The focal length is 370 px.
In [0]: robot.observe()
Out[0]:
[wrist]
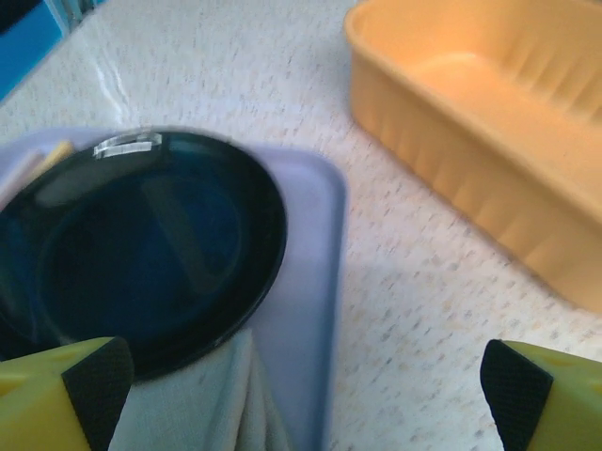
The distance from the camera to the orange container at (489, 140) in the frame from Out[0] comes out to 6.2 in.
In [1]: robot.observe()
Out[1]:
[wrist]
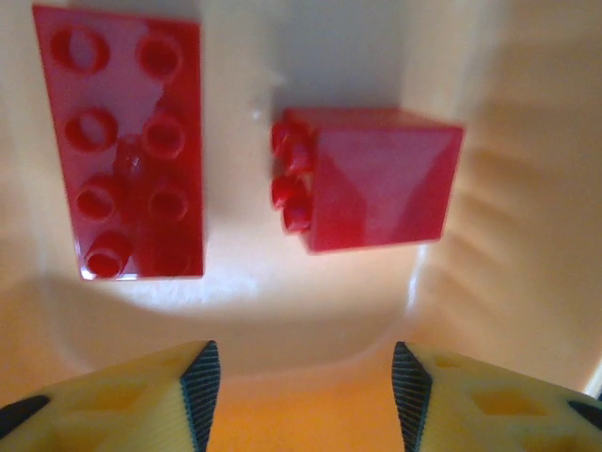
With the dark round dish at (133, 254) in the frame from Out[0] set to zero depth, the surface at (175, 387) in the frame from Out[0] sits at -1.7 in.
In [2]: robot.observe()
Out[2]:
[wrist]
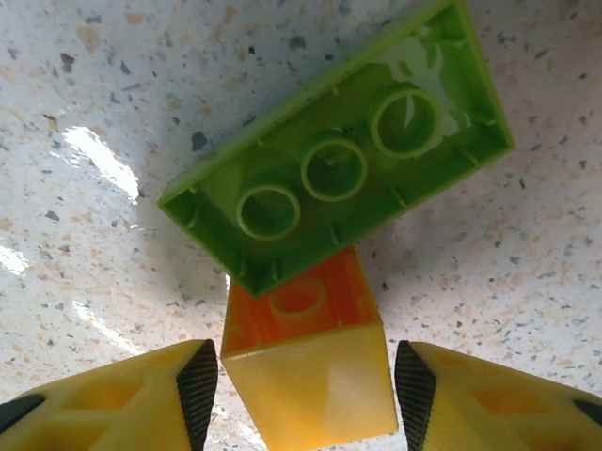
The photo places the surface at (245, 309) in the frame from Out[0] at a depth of 6.2 in.
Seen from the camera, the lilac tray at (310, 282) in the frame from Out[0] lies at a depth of 7.3 in.
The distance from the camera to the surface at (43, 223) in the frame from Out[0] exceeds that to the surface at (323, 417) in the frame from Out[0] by 1.5 in.
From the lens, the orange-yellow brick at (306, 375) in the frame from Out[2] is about 2.9 in away.
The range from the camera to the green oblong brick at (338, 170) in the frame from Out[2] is 3.0 in.
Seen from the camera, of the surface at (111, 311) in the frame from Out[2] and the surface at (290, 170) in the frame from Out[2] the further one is the surface at (111, 311) in the frame from Out[2].
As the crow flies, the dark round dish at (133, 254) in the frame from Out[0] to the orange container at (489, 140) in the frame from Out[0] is 6.9 in.
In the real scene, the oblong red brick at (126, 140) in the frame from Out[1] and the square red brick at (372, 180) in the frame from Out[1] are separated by 2.3 in, point to point.
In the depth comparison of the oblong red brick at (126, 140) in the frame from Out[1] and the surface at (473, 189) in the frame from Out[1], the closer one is the oblong red brick at (126, 140) in the frame from Out[1].
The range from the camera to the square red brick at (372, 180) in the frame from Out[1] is 3.5 in.
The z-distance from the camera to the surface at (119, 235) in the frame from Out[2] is 3.5 in.
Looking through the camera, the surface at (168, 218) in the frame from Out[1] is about 3.6 in away.
